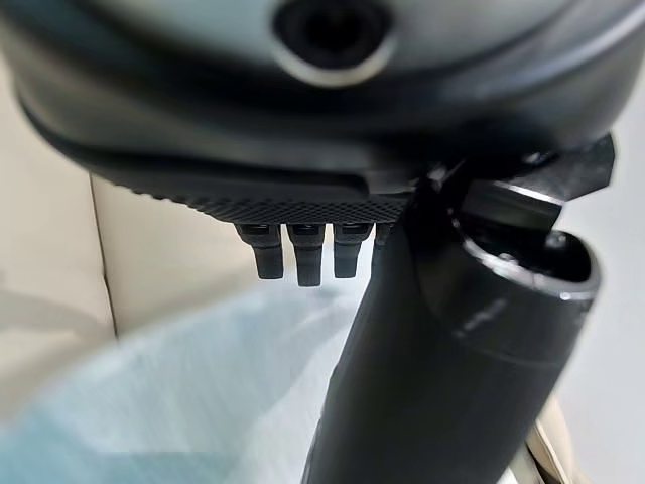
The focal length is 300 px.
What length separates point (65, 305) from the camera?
266 mm

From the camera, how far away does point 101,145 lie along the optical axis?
0.199ft

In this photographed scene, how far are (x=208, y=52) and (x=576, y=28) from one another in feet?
0.17

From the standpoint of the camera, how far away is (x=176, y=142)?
5.8 centimetres

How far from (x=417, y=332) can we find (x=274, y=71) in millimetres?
54

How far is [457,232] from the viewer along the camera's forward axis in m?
0.06

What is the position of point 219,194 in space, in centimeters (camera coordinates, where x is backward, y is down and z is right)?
(-7.0, -1.4, -2.7)

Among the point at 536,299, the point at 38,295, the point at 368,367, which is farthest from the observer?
the point at 38,295

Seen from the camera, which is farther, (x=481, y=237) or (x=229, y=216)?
(x=229, y=216)

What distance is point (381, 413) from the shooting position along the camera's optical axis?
7.1 cm

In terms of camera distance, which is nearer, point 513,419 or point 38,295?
point 513,419

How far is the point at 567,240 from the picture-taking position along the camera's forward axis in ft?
0.21

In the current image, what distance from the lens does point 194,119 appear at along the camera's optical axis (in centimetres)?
5.5

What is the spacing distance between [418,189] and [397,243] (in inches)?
0.50

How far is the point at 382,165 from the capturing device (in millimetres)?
61

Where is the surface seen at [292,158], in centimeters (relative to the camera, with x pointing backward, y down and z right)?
(-6.0, -1.9, -0.9)

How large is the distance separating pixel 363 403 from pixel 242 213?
0.06m

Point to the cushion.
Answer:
(181, 394)
